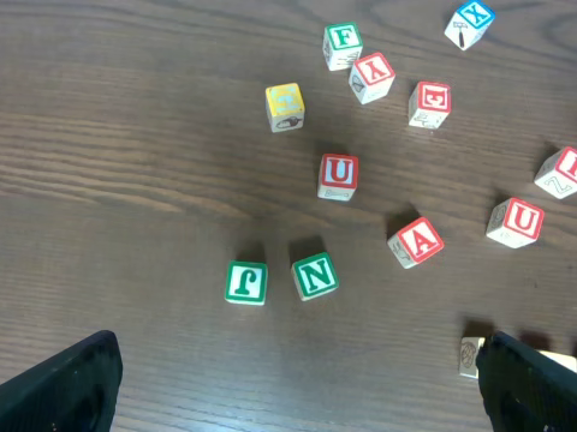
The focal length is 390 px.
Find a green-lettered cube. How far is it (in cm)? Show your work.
Location: (247, 276)
Edges: (244, 304), (248, 263)
Size in pixels = √((248 - 244)² + (304 - 263)²) = 41 px
Actual size ≈ 3.1 cm
Depth = focal length · actual size / size in pixels = 390 · 3.1 / 41 = 29.5 cm
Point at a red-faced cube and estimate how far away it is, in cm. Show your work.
Location: (415, 244)
Edges: (395, 256), (434, 231)
Size in pixels = √((434 - 395)² + (256 - 231)²) = 46 px
Actual size ≈ 3.9 cm
Depth = focal length · actual size / size in pixels = 390 · 3.9 / 46 = 33.1 cm
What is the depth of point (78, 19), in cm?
40.3
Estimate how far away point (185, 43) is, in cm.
39.9
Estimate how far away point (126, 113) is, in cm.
37.3
